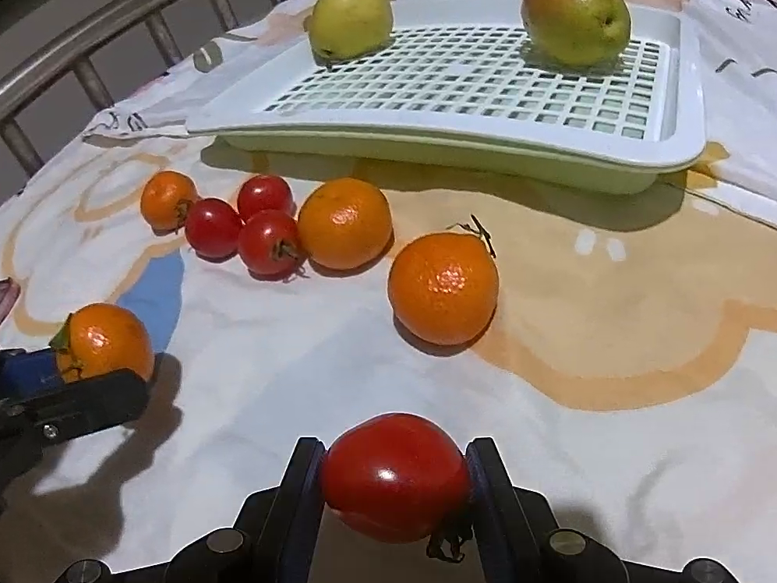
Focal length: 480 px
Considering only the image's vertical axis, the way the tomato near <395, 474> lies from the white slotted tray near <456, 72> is down.
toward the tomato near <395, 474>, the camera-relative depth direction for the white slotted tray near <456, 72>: closer
